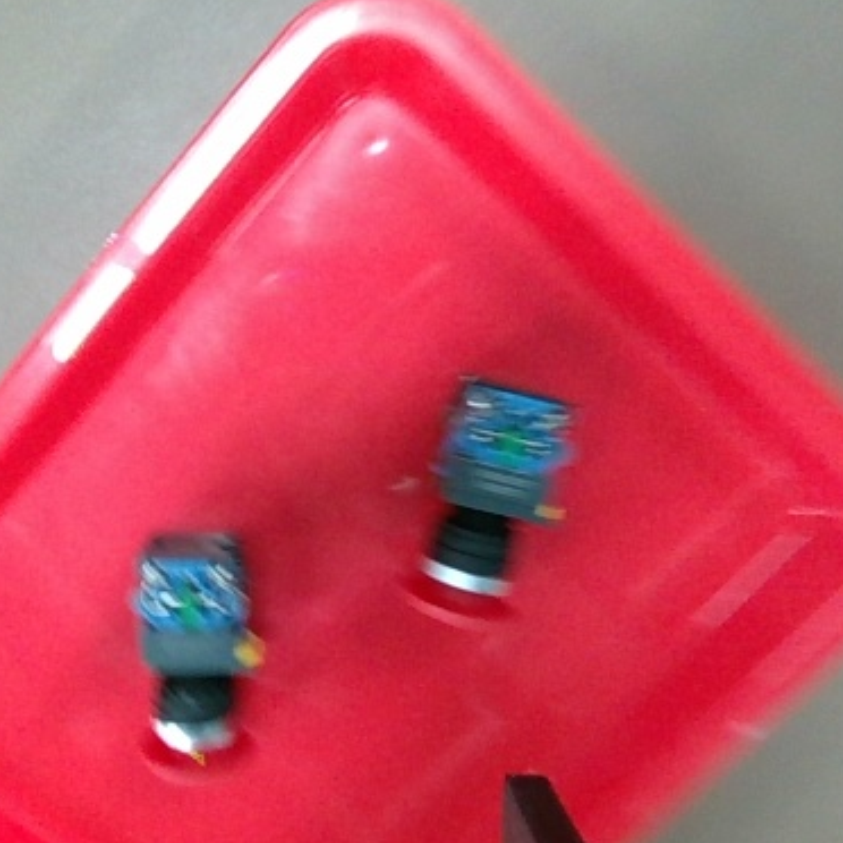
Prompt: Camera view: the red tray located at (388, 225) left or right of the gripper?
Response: right

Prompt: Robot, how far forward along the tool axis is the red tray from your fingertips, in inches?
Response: 5.1

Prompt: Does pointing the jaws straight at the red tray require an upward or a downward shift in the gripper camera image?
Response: up

